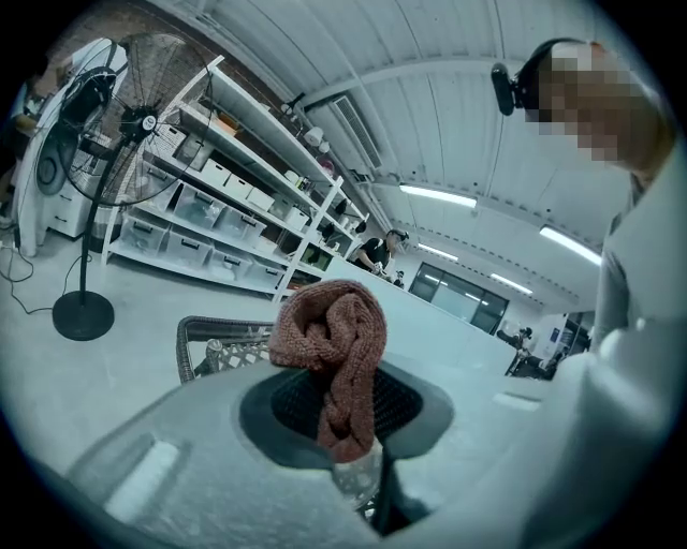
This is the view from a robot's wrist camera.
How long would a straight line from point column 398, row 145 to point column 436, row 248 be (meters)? roughly 3.49 metres
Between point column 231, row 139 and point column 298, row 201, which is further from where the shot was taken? point column 298, row 201
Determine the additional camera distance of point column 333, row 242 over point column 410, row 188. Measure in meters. roughly 0.69 metres
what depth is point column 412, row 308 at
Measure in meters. roughly 0.30 metres
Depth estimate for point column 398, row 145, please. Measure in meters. roughly 2.03 metres
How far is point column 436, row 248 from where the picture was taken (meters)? roughly 4.58 metres
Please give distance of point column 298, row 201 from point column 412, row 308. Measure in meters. roughly 2.25 metres
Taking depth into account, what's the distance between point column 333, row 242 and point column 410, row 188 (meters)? roughly 1.64 metres
